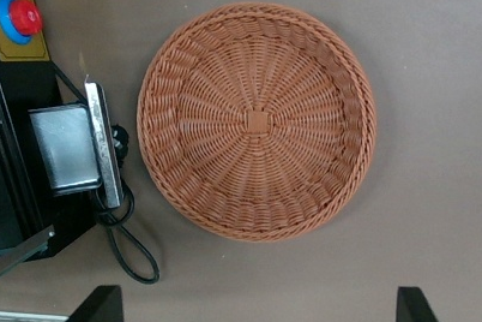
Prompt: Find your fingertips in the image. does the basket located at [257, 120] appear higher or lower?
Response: higher

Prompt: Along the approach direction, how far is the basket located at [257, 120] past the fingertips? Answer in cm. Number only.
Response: 44.7

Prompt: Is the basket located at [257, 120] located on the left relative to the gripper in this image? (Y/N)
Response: Y

